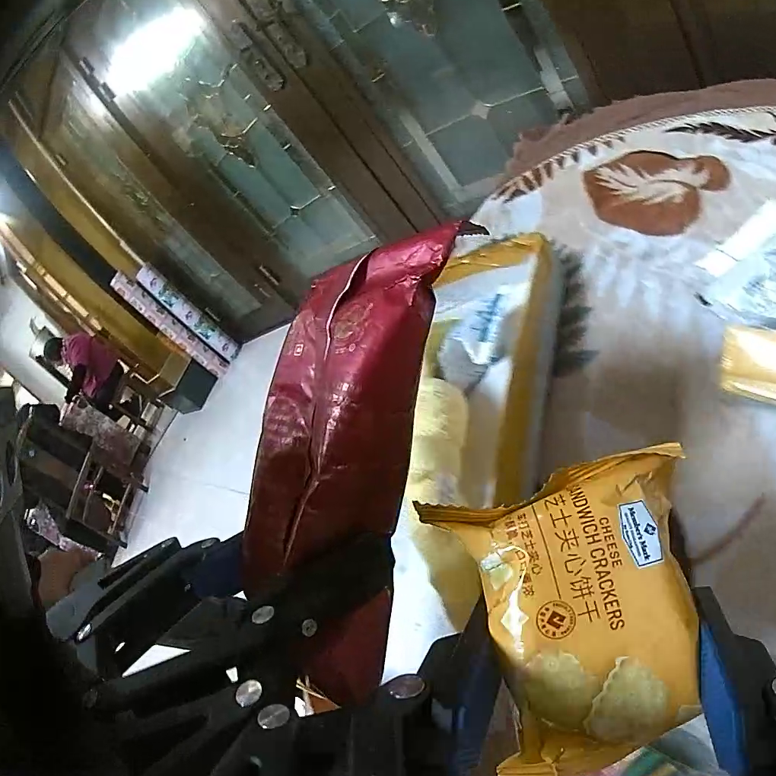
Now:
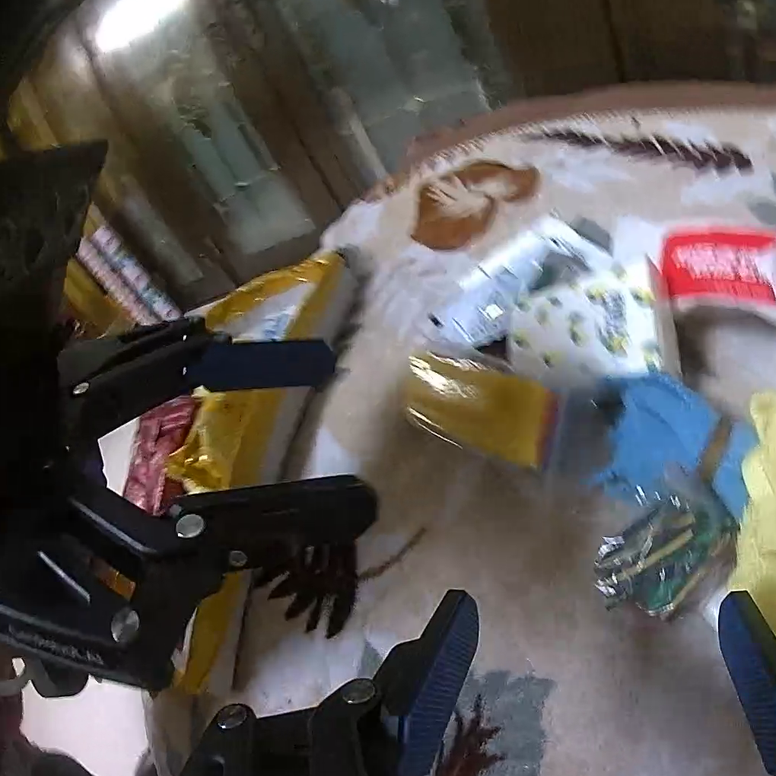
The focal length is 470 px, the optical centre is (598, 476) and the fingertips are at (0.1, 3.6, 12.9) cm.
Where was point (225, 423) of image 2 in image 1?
[470, 412]
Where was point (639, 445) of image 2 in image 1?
out of view
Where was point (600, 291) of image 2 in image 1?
out of view
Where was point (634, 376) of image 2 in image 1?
out of view
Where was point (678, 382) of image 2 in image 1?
out of view
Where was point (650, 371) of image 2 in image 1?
out of view
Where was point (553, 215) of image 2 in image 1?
[766, 202]
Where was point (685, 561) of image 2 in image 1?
out of view
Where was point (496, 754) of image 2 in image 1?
out of view
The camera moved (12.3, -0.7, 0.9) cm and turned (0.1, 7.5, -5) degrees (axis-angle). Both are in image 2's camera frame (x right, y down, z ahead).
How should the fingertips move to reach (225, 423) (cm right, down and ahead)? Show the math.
In image 1: (470, 412)
Lens distortion: too large to triangulate
Depth ≈ 20.1 cm
Right of the camera ≈ -20.9 cm
Down from the camera ≈ -3.0 cm
From the fingertips = (right, down, depth) − fingertips = (-20.9, -3.0, 20.1) − (0.1, 3.6, 12.9) = (-21.0, -6.6, 7.2) cm
Between the fingers? no
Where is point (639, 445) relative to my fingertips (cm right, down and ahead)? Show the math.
In image 1: out of view, so can't triangulate
Depth ≈ 16.7 cm
Right of the camera = (x − centre x) × depth ÷ focal length = (639 − 598) × 16.7 ÷ 470 = 1.5 cm
Down from the camera = (y − centre y) × depth ÷ focal length = (445 − 476) × 16.7 ÷ 470 = -1.1 cm
From the fingertips = (right, down, depth) − fingertips = (1.5, -1.1, 16.7) − (0.1, 3.6, 12.9) = (1.4, -4.7, 3.8) cm
Between the fingers? no
